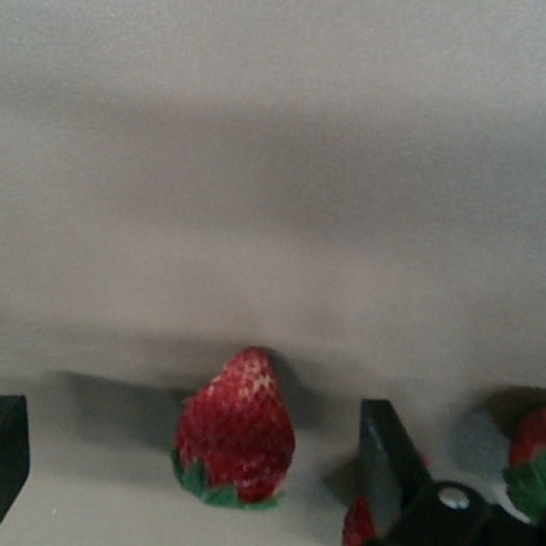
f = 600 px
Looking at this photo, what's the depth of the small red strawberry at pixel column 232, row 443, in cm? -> 13.9 cm
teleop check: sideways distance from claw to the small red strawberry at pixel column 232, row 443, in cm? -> 0.9 cm to the right
